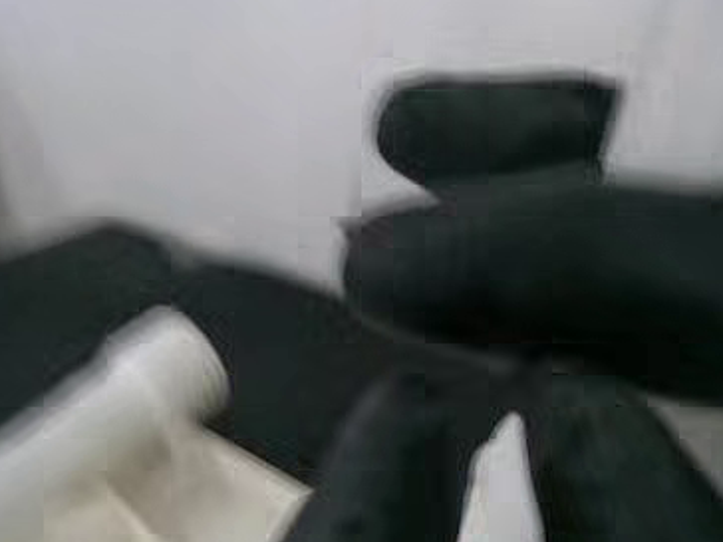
Prompt: Please report the distance between the lens and the spot at <638, 302>. [centimeters]
Response: 8.9 centimeters.

Prompt: How far is the spot at <114, 380> from where the picture was taken (centimeters)?
Response: 39.0 centimeters.

Prompt: I'd like to know which is nearer the camera: the spot at <145, 443> or the spot at <561, 346>.
Response: The spot at <561, 346>.

Prompt: Depth of the spot at <505, 4> from the viewer (centimeters)?
Response: 45.2 centimeters.

Prompt: I'm trying to tell which is farther from the camera, the spot at <477, 320> or the spot at <6, 179>.
Response: The spot at <6, 179>.

Prompt: Let me check the distance from the spot at <638, 302> to the spot at <477, 320>. [centimeters]
Response: 1.9 centimeters.

